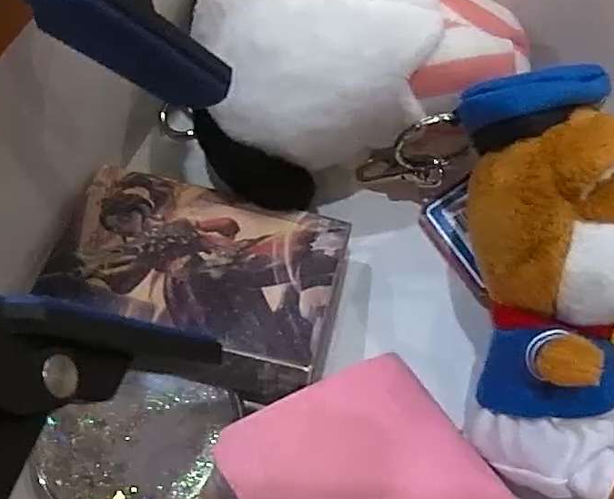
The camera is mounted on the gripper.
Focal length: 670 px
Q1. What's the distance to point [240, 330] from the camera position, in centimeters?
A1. 20.1 centimeters

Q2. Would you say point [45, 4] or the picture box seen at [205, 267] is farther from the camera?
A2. the picture box seen at [205, 267]

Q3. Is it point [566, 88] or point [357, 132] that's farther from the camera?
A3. point [357, 132]

